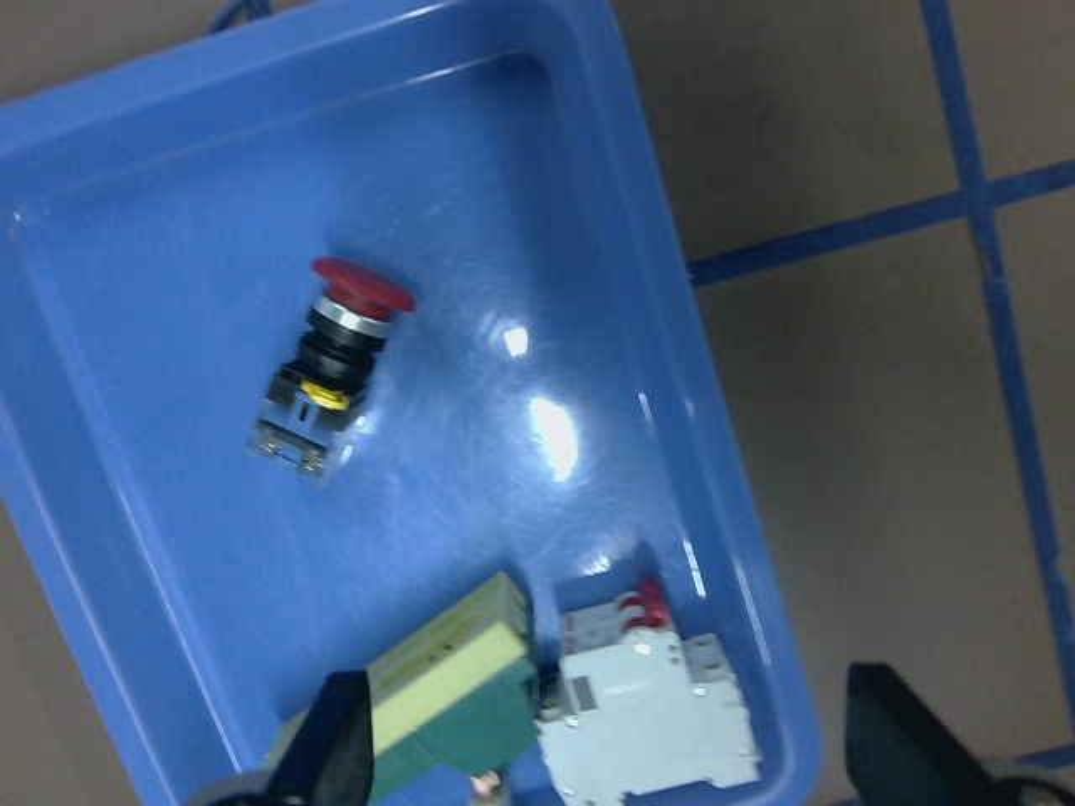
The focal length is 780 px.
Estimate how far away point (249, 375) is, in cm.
30.6
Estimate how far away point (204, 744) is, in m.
0.314
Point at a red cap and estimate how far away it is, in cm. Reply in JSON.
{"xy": [363, 293], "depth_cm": 26.4}
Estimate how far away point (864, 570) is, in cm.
31.9
